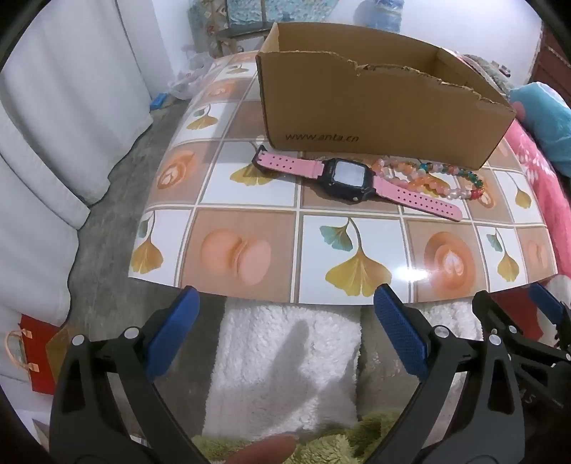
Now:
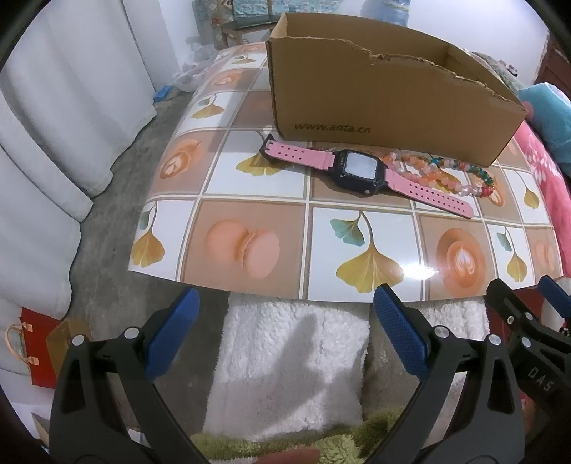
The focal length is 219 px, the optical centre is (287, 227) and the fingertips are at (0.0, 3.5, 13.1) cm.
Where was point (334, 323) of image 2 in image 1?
[324, 325]
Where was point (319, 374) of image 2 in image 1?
[311, 374]
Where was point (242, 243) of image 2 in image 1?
[235, 251]
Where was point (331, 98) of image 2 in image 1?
[319, 109]
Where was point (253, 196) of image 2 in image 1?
[247, 205]
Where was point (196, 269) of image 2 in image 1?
[192, 276]
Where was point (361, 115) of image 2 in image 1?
[349, 124]
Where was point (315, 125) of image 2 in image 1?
[305, 135]
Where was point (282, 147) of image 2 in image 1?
[273, 157]
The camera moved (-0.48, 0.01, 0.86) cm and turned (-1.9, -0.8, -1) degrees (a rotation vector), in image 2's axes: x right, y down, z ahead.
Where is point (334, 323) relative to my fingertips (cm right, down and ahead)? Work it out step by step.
Match in image 1: (324, 325)
Lens distortion: small
Corrected for the turn = (324, 325) rotated by (1.9, 0.8, 1) degrees = (325, 317)
Parallax in x = 325 − 334 = -9 px, too small to triangulate
Depth ≈ 15.1 cm
Right of the camera ≈ 3.5 cm
Down from the camera ≈ 7.2 cm
From the fingertips = (right, down, depth) − fingertips = (3.5, 7.2, 15.1) − (0.0, 3.5, 13.1) = (3.5, 3.7, 2.0) cm
Between the fingers? no
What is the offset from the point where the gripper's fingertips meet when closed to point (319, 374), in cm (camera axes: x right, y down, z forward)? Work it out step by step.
Match in image 1: (311, 374)
Lens distortion: too large to triangulate
Depth ≈ 13.7 cm
Right of the camera ≈ 2.4 cm
Down from the camera ≈ 11.0 cm
From the fingertips = (right, down, depth) − fingertips = (2.4, 11.0, 13.7) − (0.0, 3.5, 13.1) = (2.4, 7.5, 0.6) cm
Between the fingers? no
